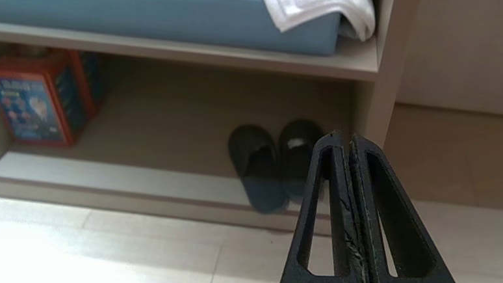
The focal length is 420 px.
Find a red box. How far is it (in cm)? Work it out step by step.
Location: (30, 81)
Edge pixels: (24, 57), (47, 144)
Apparent span = √((47 − 24)² + (144 − 57)²) = 90 px
True span ≈ 19.7 cm
Distance = focal length × true span ÷ apparent span = 420 × 19.7 ÷ 90 = 91.9 cm
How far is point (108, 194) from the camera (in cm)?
90.1
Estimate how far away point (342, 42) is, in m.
0.692
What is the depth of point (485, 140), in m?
1.203
